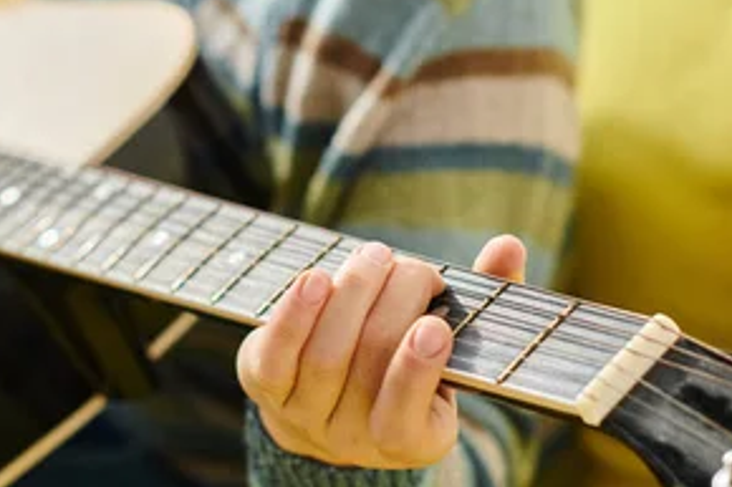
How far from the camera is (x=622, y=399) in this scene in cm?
55

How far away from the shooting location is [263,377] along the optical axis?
607 mm

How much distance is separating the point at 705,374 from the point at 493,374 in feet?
0.24

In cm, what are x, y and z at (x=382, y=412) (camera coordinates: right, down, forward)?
(1, 6, 60)

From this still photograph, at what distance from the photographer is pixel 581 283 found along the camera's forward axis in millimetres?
969

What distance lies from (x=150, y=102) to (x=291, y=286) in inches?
11.9

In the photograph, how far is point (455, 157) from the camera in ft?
2.63

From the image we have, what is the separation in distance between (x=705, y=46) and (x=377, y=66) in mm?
235

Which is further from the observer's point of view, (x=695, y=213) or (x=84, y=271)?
(x=695, y=213)

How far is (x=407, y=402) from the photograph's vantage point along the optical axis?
591 mm

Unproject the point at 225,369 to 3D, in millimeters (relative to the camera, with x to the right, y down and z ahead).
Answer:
(-82, 74, 941)

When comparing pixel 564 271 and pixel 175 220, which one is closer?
pixel 175 220

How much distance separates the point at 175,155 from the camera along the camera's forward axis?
901 mm

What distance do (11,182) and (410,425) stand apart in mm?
329

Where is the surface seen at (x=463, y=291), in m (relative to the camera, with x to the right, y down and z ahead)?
(0.04, 0.02, 0.62)

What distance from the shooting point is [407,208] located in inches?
31.5

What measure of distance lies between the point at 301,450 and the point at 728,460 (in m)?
0.23

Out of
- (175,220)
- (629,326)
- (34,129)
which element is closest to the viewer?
(629,326)

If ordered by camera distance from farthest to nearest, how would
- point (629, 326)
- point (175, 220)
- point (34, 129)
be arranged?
point (34, 129)
point (175, 220)
point (629, 326)

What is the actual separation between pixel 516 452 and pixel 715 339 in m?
0.17

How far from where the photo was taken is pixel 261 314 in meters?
0.65

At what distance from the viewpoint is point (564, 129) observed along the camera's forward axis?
825mm

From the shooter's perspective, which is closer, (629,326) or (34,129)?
(629,326)
